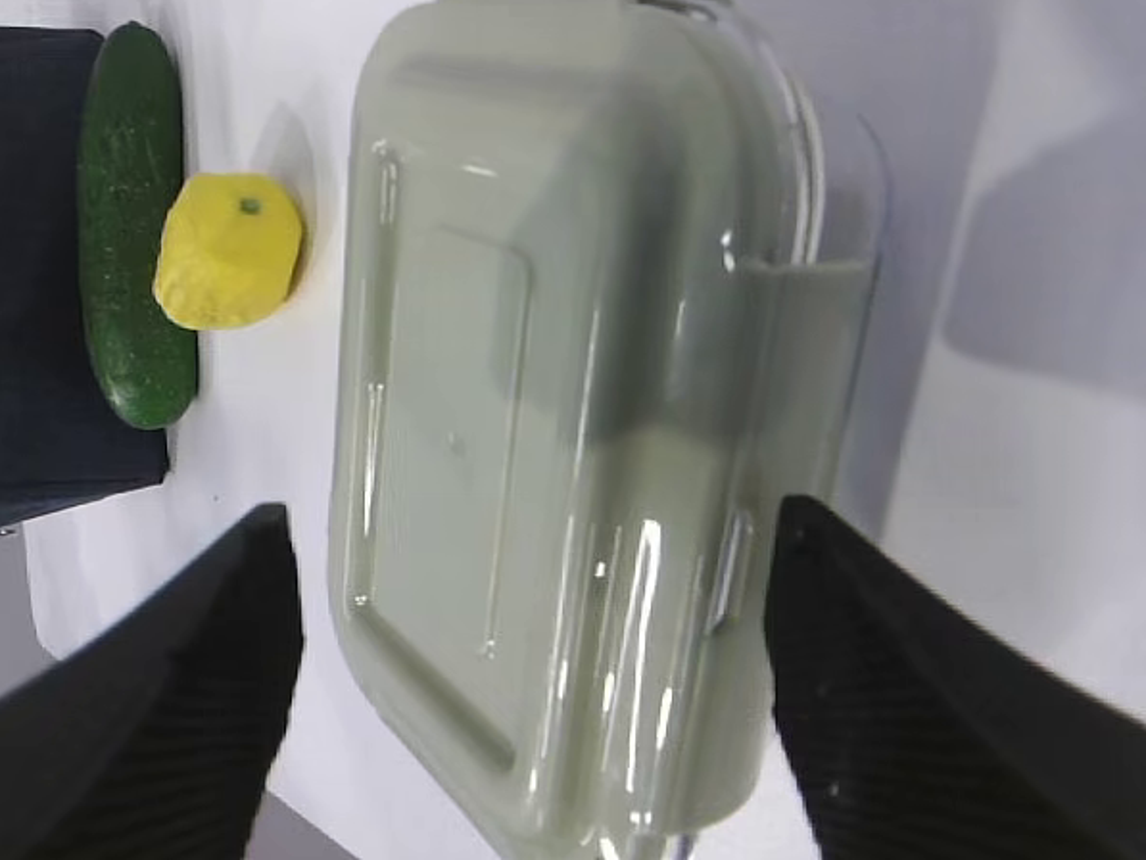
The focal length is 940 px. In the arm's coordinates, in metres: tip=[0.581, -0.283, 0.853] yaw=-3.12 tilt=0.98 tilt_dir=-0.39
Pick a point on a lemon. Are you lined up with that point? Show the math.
Lemon: at (231, 244)
Going straight down, the gripper lands at: (609, 543)
Gap right in the image ~ -0.207 m
Gap up in the image ~ 0.048 m
Image right, in the arm's axes = (cos(yaw), sin(yaw)) = (cos(-3.12), sin(-3.12)) = (-1.000, -0.022)
Image up, in the arm's axes = (-sin(yaw), cos(yaw)) = (0.022, -1.000)
Move = gap right * image right + gap up * image up = -0.207 * (-1.000, -0.022) + 0.048 * (0.022, -1.000) = (0.208, -0.043) m
New position = tip + move = (0.581, -0.283) + (0.208, -0.043) = (0.789, -0.326) m
Length of the move = sqrt(0.208**2 + (-0.043)**2) = 0.212 m
Lined up (within 0.02 m)? 0.212 >= 0.02, so no
